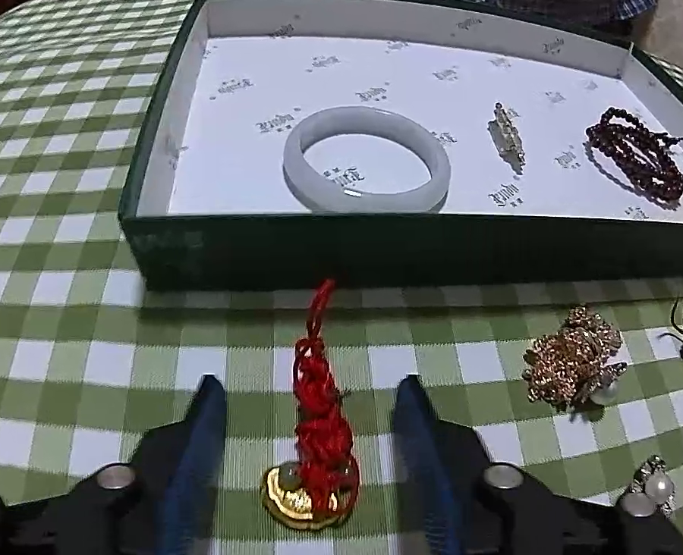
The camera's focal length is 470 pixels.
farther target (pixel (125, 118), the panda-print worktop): not in frame
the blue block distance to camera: not in view
spatial distance the red tassel charm at pixel (316, 451) to pixel (371, 491): 20 mm
